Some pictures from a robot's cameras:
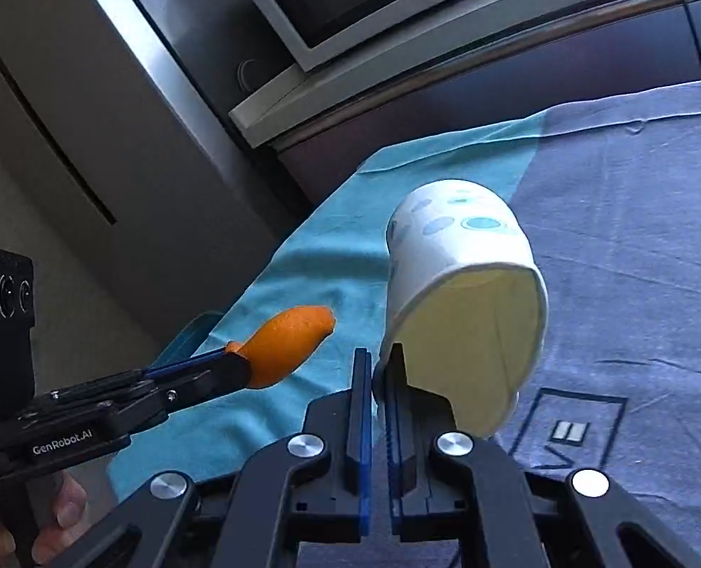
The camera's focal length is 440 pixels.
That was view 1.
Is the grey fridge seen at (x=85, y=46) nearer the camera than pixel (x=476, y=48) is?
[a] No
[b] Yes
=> a
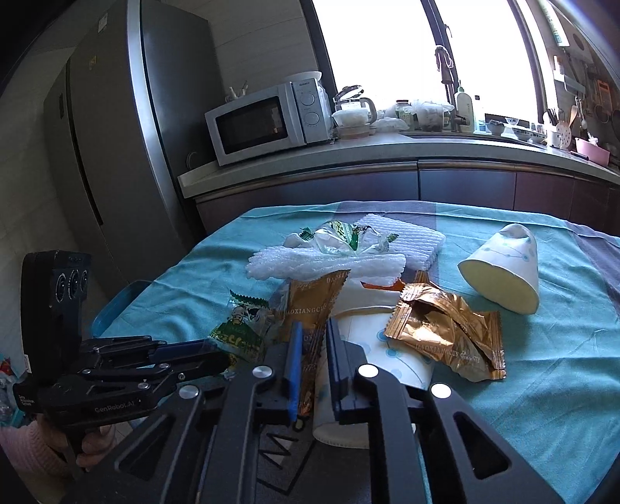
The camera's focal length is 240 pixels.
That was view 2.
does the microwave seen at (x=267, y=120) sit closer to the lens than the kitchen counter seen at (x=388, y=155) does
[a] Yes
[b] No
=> b
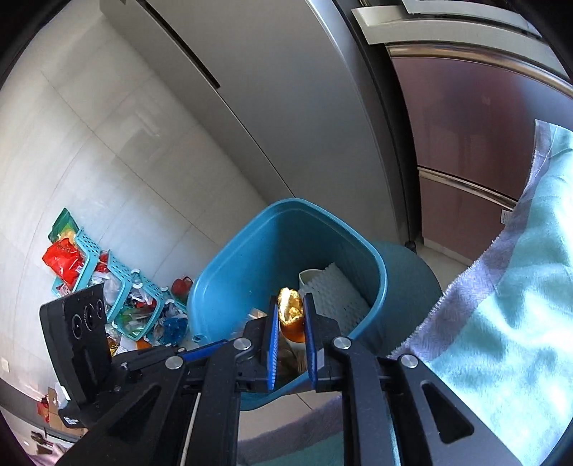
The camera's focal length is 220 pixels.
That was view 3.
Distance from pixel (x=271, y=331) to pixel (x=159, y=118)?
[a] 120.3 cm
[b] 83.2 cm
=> a
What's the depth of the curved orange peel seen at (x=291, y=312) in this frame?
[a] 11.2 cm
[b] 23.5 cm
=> a
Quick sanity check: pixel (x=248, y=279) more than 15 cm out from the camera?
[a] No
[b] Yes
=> b
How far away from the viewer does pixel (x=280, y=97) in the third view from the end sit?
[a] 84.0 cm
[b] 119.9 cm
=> a
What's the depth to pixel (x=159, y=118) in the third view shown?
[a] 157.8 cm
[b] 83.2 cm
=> b
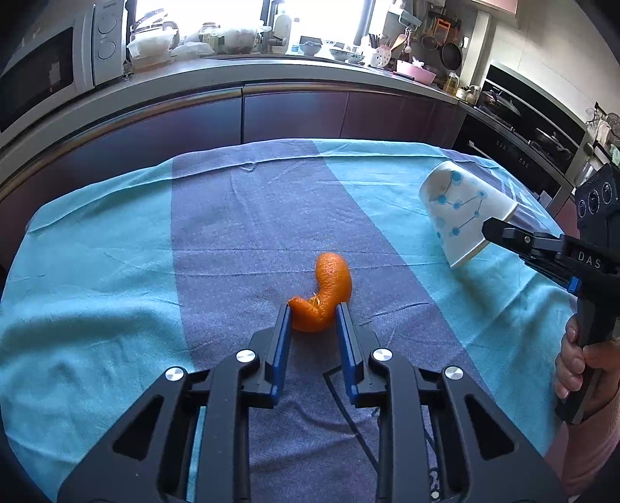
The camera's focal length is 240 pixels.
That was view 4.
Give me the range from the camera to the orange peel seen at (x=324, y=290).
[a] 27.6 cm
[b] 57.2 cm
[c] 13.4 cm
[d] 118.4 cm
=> c
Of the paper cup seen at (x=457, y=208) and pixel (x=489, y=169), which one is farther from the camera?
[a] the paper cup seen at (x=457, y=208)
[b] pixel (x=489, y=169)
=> b
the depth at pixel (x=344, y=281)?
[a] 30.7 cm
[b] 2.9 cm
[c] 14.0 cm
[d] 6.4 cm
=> c
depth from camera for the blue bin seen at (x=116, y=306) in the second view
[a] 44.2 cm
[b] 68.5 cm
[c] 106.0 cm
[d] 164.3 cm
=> a
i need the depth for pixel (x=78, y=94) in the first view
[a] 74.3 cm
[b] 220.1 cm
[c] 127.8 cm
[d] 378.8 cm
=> a
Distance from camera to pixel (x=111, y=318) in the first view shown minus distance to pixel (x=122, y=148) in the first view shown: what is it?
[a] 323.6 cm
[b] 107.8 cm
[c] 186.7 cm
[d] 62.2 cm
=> d
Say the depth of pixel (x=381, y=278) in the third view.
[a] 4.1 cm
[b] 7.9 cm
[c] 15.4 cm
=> c
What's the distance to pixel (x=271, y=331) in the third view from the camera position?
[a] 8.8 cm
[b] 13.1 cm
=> a
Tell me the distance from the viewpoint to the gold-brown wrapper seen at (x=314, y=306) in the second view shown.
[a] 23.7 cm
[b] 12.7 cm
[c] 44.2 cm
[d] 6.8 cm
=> b
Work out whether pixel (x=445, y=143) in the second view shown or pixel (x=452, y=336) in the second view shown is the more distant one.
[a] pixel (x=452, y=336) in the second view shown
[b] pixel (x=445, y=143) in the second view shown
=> b
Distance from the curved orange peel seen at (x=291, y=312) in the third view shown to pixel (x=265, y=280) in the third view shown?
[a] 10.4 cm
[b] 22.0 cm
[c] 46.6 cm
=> b
